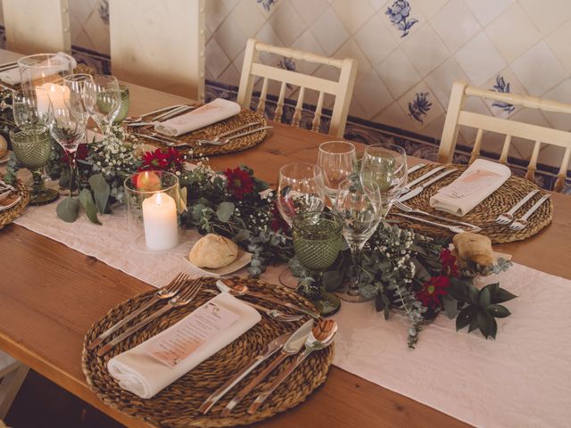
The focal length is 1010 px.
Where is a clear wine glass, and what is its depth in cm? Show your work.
Pixel: (358, 224)
Opposite edges: (352, 300), (359, 179)
Apparent size = sqrt((359 - 352)^2 + (300 - 179)^2) = 121 px
Real size: about 19.4 cm
Depth = focal length * real size / apparent size = 1010 * 19.4 / 121 = 161.9 cm
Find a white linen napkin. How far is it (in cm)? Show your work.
Pixel: (162, 374)
Opposite edges: (119, 383), (255, 310)
Apparent size = sqrt((255 - 119)^2 + (383 - 310)^2) = 154 px
Real size: about 21.7 cm
Depth = focal length * real size / apparent size = 1010 * 21.7 / 154 = 142.3 cm
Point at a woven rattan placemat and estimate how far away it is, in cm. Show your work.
Pixel: (483, 209)
Opposite edges: (392, 209), (552, 212)
Apparent size = sqrt((552 - 392)^2 + (212 - 209)^2) = 160 px
Real size: about 30.4 cm
Depth = focal length * real size / apparent size = 1010 * 30.4 / 160 = 191.9 cm
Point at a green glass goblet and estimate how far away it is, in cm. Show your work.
Pixel: (318, 250)
Opposite edges: (313, 211), (326, 315)
Apparent size = sqrt((326 - 313)^2 + (315 - 211)^2) = 105 px
Real size: about 16.4 cm
Depth = focal length * real size / apparent size = 1010 * 16.4 / 105 = 157.8 cm
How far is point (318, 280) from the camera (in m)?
1.637
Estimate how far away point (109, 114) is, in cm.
207.8
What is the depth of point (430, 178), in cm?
205.3
